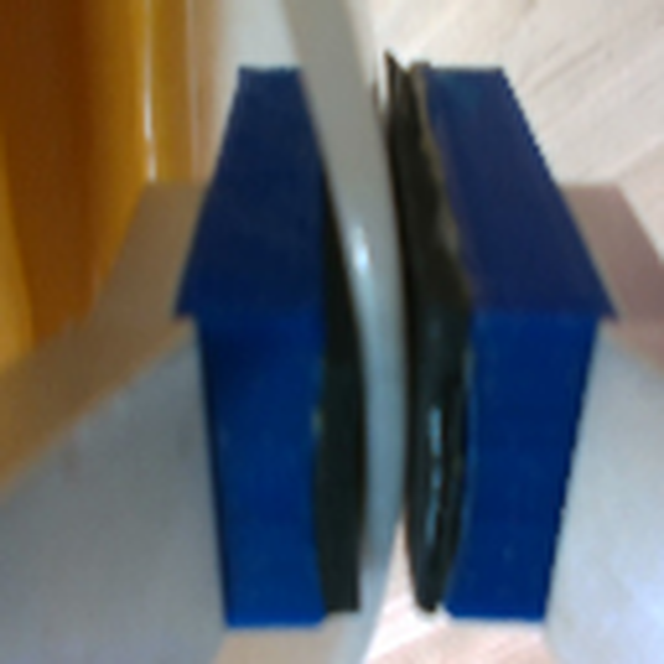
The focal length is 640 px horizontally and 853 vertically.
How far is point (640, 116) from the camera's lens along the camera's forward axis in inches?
10.41

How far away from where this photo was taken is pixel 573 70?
0.257m

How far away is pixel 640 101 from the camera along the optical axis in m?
0.261

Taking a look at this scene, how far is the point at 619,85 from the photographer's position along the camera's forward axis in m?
0.259

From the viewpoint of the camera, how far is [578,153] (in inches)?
10.77

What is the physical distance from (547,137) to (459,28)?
0.173 feet

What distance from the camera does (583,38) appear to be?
0.825ft

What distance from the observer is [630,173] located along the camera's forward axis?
10.88 inches

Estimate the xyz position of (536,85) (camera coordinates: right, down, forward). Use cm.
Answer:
(8.3, -7.4, 26.1)

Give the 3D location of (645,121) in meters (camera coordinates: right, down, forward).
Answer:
(0.128, -0.064, 0.265)

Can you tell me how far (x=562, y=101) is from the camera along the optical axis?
0.264 m

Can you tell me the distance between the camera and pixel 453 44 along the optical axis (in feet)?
0.839

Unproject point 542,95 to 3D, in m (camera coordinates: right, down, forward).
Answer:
(0.085, -0.072, 0.263)
